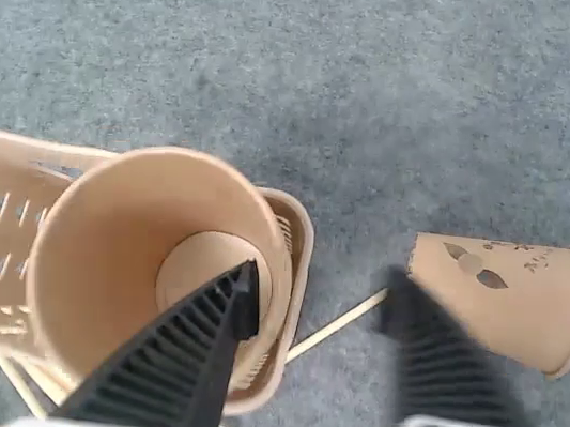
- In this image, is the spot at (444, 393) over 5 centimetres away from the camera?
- yes
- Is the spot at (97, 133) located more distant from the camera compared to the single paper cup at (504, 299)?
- yes
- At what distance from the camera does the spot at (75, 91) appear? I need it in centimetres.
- 37.1 centimetres
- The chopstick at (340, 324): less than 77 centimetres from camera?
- yes
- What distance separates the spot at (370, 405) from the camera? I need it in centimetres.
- 30.9 centimetres
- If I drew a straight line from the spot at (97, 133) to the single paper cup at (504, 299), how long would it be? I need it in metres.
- 0.295 metres
